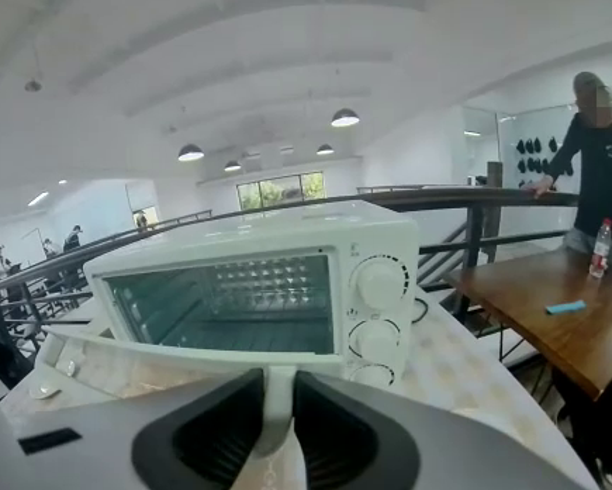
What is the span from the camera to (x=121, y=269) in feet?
0.677

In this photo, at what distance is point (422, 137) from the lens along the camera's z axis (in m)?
3.458

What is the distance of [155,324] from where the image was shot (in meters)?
0.307

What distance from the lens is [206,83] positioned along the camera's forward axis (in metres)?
3.327

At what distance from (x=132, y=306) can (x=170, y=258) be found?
0.176 metres

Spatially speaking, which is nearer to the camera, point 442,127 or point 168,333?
point 168,333

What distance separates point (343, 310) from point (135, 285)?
32.7cm

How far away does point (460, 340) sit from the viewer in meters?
0.361

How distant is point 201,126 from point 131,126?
1677mm

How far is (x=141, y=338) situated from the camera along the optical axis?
0.270 meters

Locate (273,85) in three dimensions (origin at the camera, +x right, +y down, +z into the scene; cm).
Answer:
(-59.2, -332.1, 388.8)

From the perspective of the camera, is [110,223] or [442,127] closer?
[442,127]

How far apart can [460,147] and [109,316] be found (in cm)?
405.6

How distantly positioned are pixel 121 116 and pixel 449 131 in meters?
5.931

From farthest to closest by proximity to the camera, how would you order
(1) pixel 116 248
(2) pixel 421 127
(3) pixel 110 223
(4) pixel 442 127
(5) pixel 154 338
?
(3) pixel 110 223, (2) pixel 421 127, (4) pixel 442 127, (1) pixel 116 248, (5) pixel 154 338

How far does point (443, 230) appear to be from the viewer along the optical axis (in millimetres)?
2379

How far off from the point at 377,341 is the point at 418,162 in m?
4.468

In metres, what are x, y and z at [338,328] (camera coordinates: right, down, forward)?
(0.034, 0.083, 0.202)

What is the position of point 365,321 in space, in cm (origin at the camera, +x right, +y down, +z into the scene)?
(5.8, 7.3, 19.5)

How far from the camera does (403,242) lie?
0.174m

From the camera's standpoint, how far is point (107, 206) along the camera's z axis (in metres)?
4.460

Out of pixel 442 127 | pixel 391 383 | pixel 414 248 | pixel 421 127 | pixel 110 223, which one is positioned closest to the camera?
pixel 414 248
